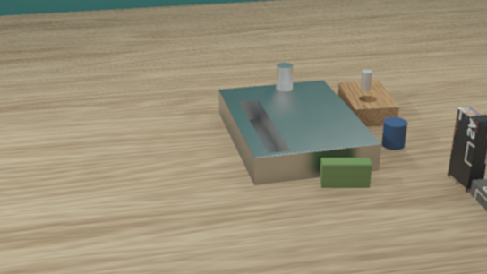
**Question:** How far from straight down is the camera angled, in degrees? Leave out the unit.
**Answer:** 64

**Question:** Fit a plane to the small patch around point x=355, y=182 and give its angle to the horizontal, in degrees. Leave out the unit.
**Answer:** 90

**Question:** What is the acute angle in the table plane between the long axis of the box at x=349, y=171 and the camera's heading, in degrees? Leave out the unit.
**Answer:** 89

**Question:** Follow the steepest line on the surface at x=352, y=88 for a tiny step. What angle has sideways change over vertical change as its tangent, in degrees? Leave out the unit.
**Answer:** 90

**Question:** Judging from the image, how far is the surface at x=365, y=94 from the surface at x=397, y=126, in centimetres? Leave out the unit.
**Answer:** 12

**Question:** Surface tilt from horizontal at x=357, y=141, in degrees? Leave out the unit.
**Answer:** 2

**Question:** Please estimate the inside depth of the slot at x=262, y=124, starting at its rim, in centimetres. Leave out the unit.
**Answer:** 3

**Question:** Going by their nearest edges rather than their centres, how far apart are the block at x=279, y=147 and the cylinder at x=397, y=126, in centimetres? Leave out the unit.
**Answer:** 3

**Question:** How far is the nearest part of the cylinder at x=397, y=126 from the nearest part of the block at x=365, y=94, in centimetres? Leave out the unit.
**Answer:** 4

